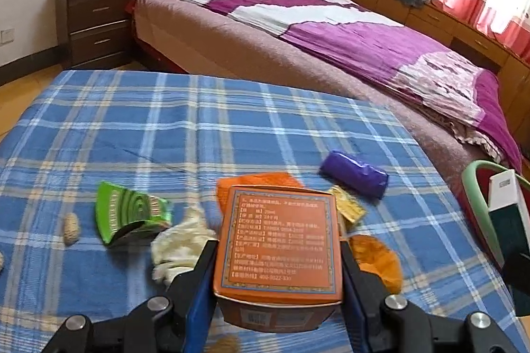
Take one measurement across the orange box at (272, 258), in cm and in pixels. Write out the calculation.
Actual size ≈ 4.4 cm
Edges: (217, 256), (341, 262)
Size in pixels = √((341 - 217)² + (262 - 256)²) = 124 px
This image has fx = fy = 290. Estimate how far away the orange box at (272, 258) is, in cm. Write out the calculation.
Depth = focal length · actual size / size in pixels = 290 · 4.4 / 124 = 10.3 cm
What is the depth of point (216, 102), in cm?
36.6
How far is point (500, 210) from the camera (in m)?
0.123
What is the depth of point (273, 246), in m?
0.101
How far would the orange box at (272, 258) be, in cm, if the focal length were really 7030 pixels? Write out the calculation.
Depth = focal length · actual size / size in pixels = 7030 · 4.4 / 124 = 249.5 cm
